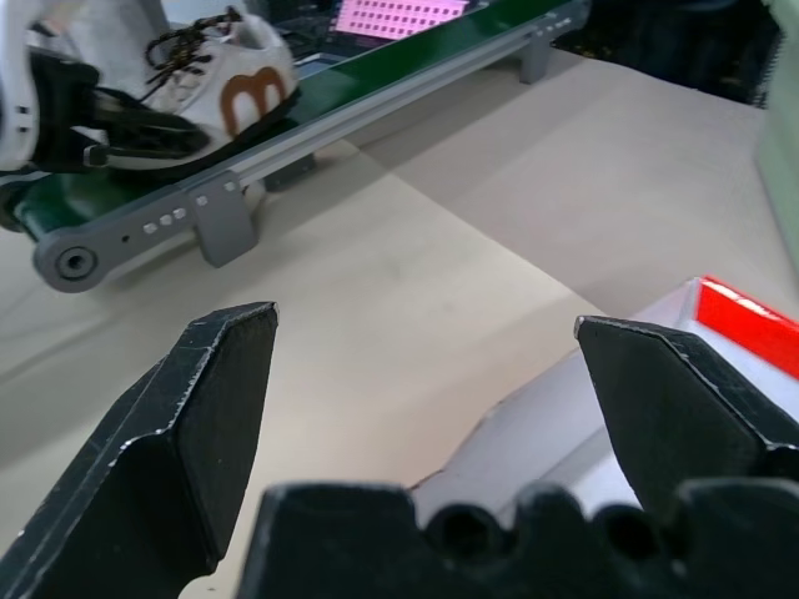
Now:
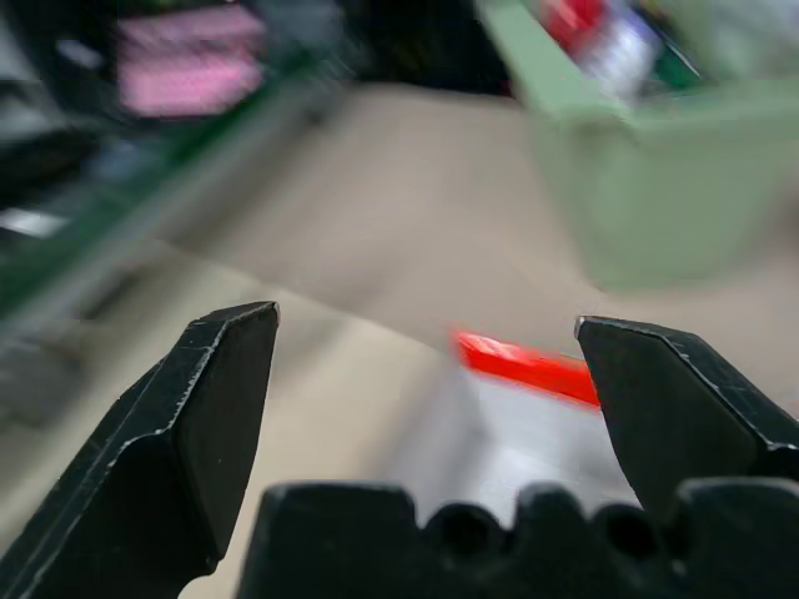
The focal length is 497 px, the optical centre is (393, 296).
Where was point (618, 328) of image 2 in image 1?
on the gripper
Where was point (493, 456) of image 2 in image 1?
hidden
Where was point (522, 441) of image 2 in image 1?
hidden
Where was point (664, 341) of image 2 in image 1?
on the gripper
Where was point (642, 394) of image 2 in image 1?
on the gripper
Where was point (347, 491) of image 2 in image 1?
on the gripper
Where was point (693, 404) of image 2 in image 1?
on the gripper
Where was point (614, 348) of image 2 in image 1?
on the gripper
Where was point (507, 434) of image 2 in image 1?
hidden
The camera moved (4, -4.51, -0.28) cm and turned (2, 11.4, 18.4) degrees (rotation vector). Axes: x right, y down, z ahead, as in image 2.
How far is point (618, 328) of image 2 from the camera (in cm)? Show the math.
Match in image 1: it moves with the camera, so can't triangulate
Estimated depth ≈ 9.0 cm
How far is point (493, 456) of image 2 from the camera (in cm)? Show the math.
Match in image 1: hidden, so can't triangulate
Estimated depth ≈ 26.0 cm
